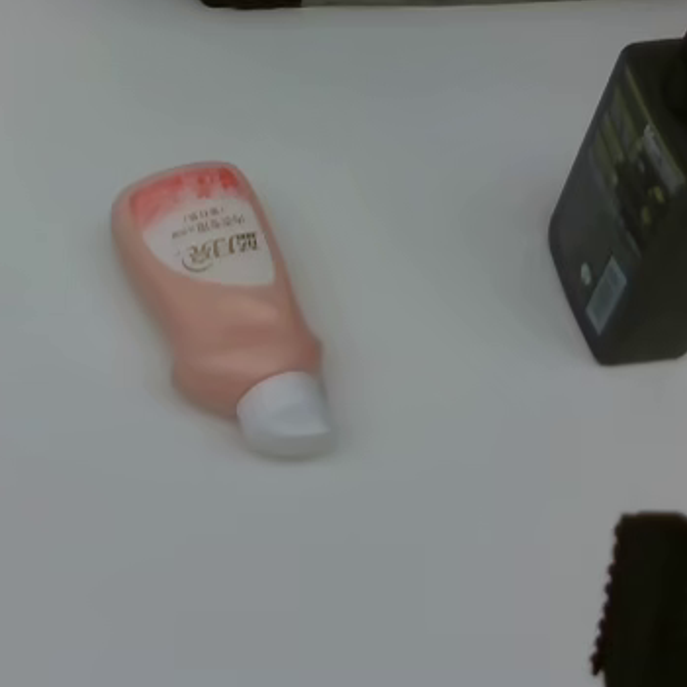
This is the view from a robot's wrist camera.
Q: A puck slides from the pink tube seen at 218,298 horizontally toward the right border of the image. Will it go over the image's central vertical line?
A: yes
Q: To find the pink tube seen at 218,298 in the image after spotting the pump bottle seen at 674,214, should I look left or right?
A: left
